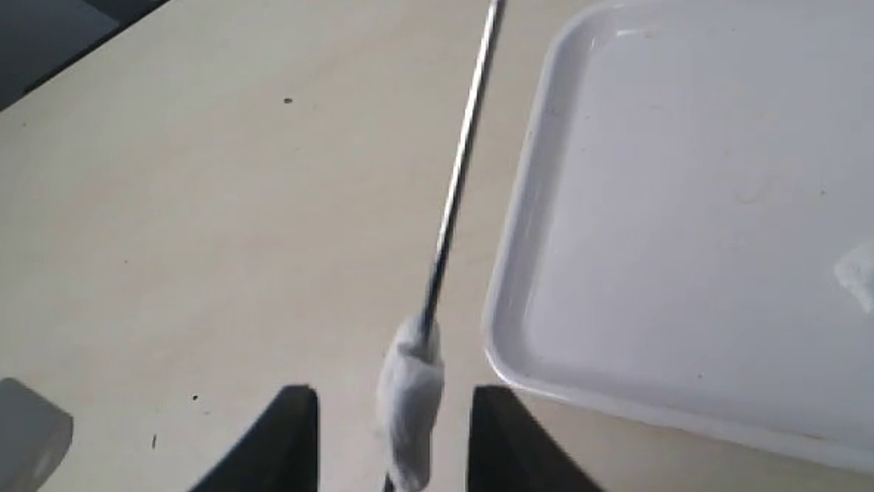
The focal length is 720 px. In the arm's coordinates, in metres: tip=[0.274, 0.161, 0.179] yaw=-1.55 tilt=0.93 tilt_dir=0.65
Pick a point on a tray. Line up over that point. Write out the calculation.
Tray: at (694, 186)
Going straight down, the gripper lands at: (725, 483)
Offset right in the image ≈ 0.002 m
Offset up in the image ≈ 0.119 m
Image right, in the arm's axes = (cos(yaw), sin(yaw)) = (cos(-1.55), sin(-1.55)) = (0.021, -1.000)
Image up, in the arm's axes = (-sin(yaw), cos(yaw)) = (1.000, 0.021)
Move = offset right × image right + offset up × image up = 0.002 × (0.021, -1.000) + 0.119 × (1.000, 0.021) = (0.119, 0.000) m
Goal = tip + move = (0.274, 0.161) + (0.119, 0.000) = (0.393, 0.161) m
Length of the move = √(0.119² + 0.000²) = 0.119 m
Lined up to begin with (within 0.02 m)? 0.119 ≥ 0.02, so no
